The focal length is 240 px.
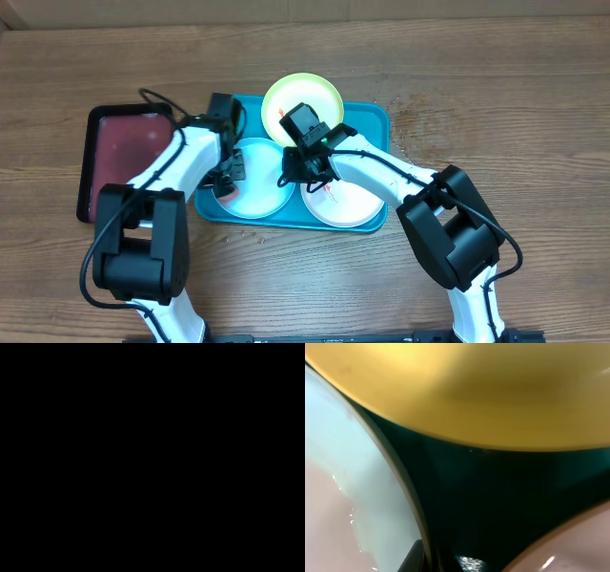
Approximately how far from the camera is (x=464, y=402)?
8.5 centimetres

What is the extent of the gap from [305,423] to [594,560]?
12.5cm

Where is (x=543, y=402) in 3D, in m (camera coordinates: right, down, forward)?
(0.026, -0.017, 0.079)

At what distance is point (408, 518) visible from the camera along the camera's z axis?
9.8 cm

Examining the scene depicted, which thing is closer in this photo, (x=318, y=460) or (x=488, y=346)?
(x=488, y=346)

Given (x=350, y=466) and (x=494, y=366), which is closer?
(x=494, y=366)

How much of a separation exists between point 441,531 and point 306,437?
0.248ft

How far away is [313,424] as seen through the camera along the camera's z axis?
0.10 m

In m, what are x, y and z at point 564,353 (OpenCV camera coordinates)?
(0.031, -0.030, 0.075)

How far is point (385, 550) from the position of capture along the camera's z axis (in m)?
0.10

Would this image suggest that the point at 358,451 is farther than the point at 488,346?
Yes

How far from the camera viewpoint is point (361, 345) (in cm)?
8.7

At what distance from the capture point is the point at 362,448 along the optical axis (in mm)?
98

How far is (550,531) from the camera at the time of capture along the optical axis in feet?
0.30

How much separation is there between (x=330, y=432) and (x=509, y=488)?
0.08m

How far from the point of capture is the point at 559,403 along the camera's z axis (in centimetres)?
7.8

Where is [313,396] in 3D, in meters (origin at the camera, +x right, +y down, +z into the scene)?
(-0.062, -0.026, 0.099)

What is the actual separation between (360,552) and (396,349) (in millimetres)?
90

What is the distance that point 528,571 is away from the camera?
8.7cm

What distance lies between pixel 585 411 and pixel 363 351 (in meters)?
0.08

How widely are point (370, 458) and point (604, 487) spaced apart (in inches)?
3.37
